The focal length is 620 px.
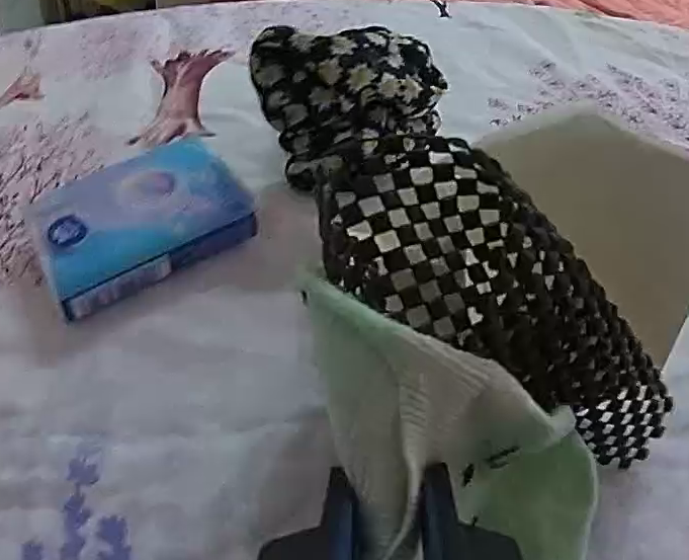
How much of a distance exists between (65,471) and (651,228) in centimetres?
16.0

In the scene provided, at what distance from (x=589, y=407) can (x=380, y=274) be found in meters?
0.055

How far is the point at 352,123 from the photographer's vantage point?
0.205 m

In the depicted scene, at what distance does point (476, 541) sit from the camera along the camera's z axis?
86 millimetres

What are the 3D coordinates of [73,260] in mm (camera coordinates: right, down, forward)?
(-83, -7, 178)

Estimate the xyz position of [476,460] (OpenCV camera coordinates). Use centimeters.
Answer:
(2.4, 3.3, 11.0)

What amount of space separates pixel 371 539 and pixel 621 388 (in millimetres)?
65

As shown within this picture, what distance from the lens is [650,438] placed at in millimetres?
158

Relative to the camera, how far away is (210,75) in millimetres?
298

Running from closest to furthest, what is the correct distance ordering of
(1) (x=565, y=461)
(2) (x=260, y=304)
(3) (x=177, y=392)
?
(1) (x=565, y=461) → (3) (x=177, y=392) → (2) (x=260, y=304)

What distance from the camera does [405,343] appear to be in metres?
0.102

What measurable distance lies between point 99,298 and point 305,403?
0.072 metres

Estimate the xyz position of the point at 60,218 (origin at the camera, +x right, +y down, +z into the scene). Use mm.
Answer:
(-94, -22, 191)

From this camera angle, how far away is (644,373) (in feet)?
0.418

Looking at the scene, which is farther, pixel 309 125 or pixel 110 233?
pixel 309 125

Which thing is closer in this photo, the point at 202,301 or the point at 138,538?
the point at 138,538

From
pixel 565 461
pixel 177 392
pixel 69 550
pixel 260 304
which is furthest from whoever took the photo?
pixel 260 304

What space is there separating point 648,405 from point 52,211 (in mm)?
189

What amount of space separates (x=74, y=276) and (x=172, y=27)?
0.228 metres

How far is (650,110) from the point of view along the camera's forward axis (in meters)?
0.295

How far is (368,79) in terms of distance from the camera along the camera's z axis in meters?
0.192

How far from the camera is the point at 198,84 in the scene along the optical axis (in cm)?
29.0

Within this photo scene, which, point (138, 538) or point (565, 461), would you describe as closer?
point (565, 461)
